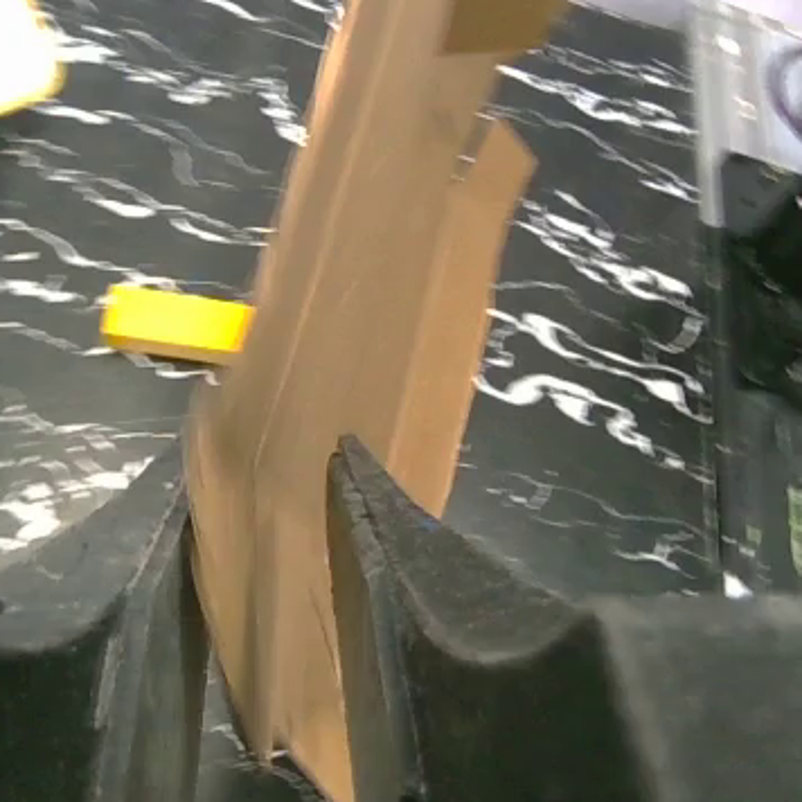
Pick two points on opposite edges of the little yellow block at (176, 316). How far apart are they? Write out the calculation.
Physical size ≈ 3.2 cm
Opposite edges: (169, 356), (180, 294)
Size in pixels = sqrt((180 - 169)^2 + (356 - 294)^2) = 63 px
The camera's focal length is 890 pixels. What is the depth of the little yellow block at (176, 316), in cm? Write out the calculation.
Depth = focal length * physical size / size in pixels = 890 * 3.2 / 63 = 45.2 cm
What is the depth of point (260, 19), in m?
0.596
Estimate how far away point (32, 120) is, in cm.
50.2
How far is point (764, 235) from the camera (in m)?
0.539
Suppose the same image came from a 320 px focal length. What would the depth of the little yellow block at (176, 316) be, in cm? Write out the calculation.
Depth = focal length * physical size / size in pixels = 320 * 3.2 / 63 = 16.3 cm
